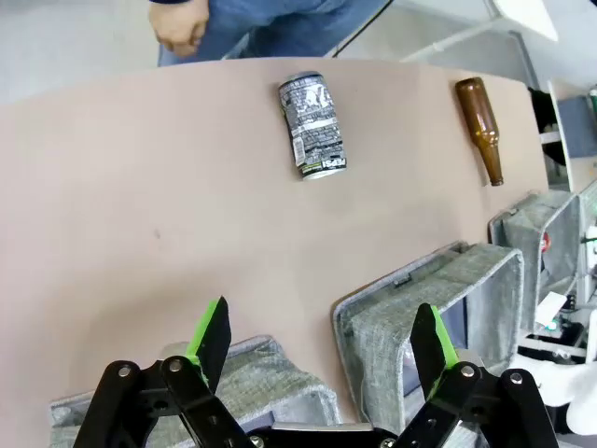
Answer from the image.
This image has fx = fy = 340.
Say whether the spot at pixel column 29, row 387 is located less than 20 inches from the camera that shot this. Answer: yes
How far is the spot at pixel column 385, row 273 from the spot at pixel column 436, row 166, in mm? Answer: Best guess: 188 millimeters.
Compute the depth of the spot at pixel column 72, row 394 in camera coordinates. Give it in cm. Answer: 26.2 centimeters, roughly.
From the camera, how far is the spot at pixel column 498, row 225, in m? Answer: 0.546 meters or so.
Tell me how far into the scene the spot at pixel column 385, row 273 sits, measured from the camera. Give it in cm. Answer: It's 43.9 centimeters away.
